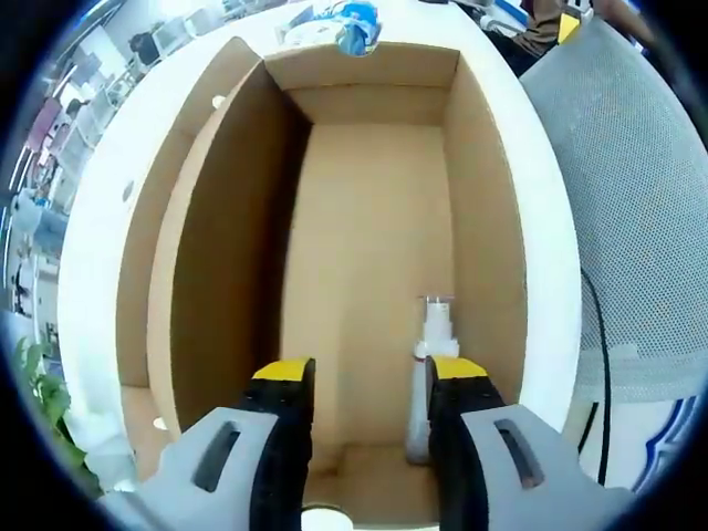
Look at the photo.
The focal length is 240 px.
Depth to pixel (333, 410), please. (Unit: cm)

14.6 centimeters

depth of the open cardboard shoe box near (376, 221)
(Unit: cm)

17.5 centimeters

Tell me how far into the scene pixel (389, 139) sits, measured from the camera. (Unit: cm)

19.3 centimeters

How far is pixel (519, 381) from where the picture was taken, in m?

0.068 meters

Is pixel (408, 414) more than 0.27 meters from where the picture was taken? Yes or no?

no

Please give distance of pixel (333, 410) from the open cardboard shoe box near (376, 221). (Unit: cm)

14.7 centimeters

